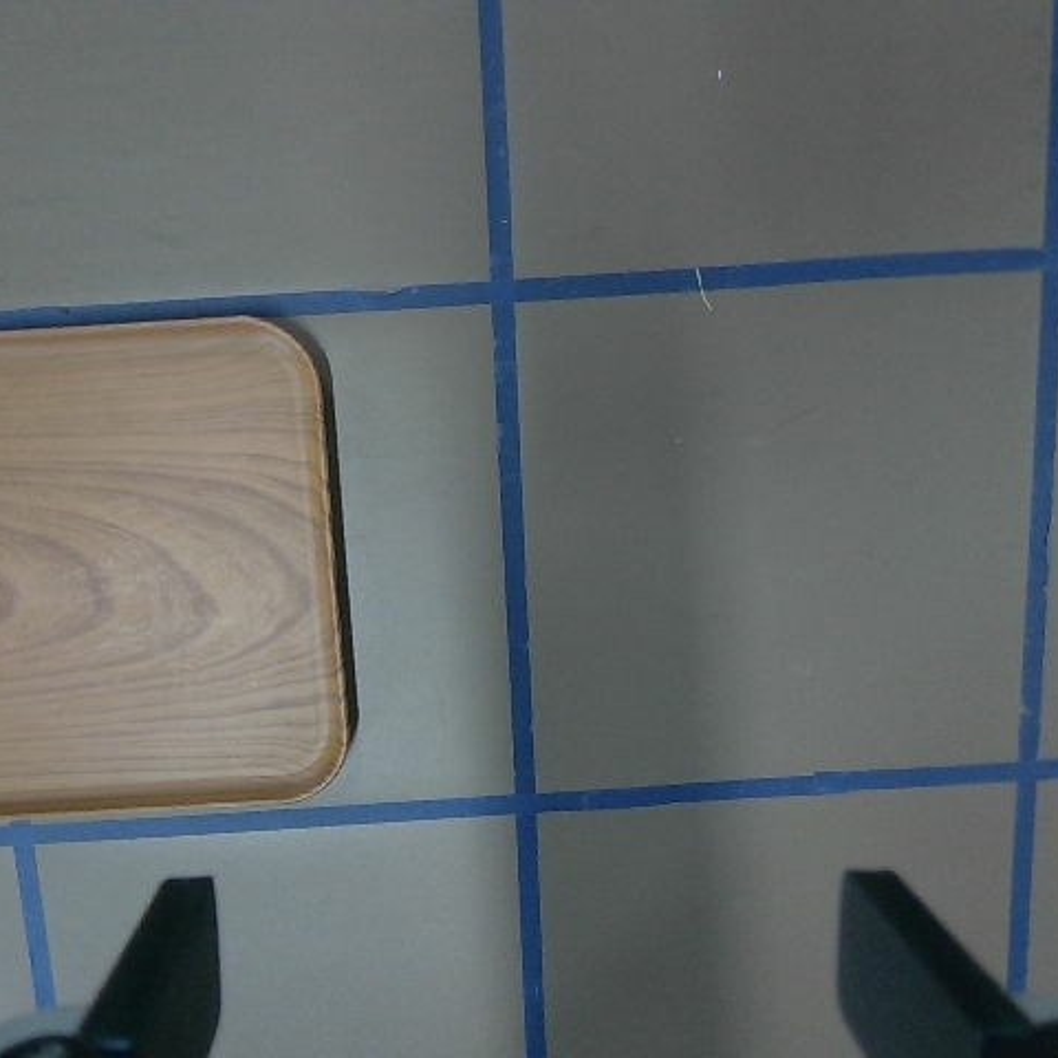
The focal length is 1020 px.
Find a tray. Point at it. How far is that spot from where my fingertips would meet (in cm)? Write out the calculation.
Where the fingertips would meet: at (521, 898), depth ≈ 16.0 cm
Tray: at (36, 578), depth ≈ 46.3 cm
Forward = object depth - fingertip depth = 46.3 - 16.0 = 30.3 cm
Right of the fingertips ≈ -19.8 cm
Down from the fingertips ≈ -3.5 cm
Distance = sqrt(forward^2 + right^2 + down^2) = sqrt(30.3^2 + (-19.8)^2 + (-3.5)^2) = 36.4 cm
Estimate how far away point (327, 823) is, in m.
0.488
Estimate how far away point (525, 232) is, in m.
0.440
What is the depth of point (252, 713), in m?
0.476
